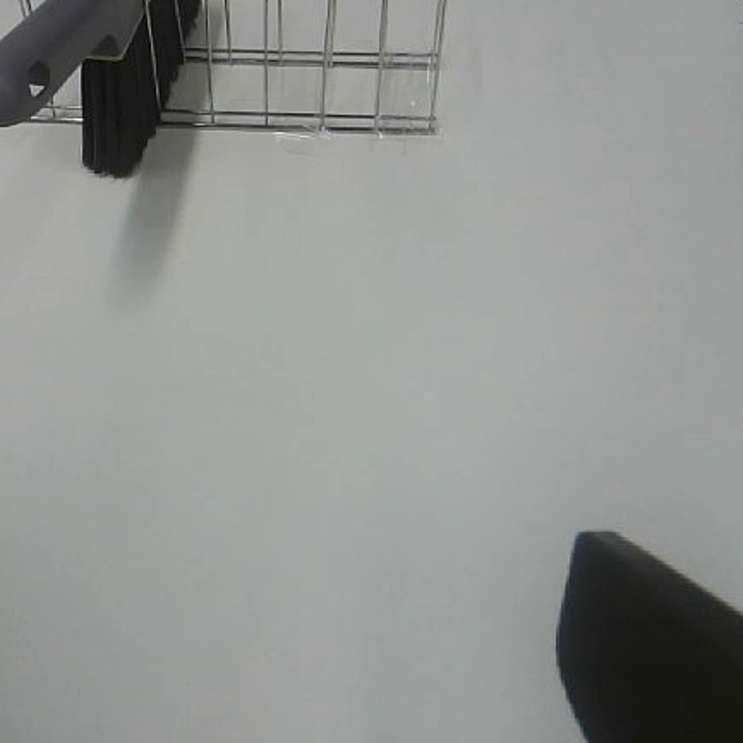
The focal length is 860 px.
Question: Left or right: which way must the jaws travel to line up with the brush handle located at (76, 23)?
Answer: Left

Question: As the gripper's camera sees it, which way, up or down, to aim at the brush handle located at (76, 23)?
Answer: Up

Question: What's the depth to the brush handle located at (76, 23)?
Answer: 42.8 cm

